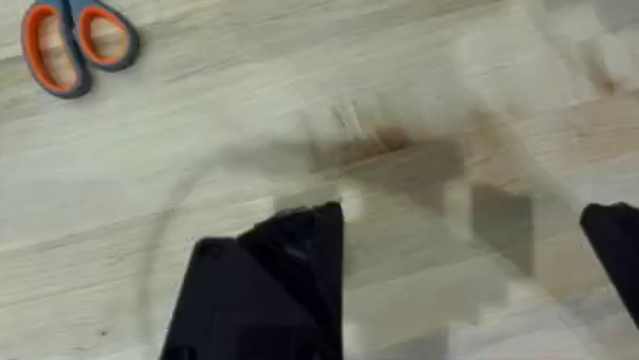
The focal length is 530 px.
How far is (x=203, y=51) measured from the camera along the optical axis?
0.399 meters

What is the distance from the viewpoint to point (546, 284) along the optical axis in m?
0.389

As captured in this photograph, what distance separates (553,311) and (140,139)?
0.332m

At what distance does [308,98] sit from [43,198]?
0.681 feet

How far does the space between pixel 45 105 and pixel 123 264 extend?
0.130 meters

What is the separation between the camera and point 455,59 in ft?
1.298

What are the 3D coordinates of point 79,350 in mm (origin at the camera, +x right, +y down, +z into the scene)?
(-173, 124, 394)

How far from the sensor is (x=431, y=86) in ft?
1.296

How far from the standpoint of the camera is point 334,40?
397 millimetres

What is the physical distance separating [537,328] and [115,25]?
1.260ft

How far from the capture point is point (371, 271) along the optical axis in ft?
1.285

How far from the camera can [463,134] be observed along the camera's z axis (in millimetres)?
394

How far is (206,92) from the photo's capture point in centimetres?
39.8

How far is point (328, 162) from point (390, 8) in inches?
4.94

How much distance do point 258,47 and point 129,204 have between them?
5.92 inches

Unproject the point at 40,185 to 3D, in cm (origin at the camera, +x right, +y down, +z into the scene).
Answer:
(-20.4, 0.4, 39.8)

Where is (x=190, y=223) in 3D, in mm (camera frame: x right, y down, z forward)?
(-94, 32, 395)

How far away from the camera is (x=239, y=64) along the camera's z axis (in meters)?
0.398
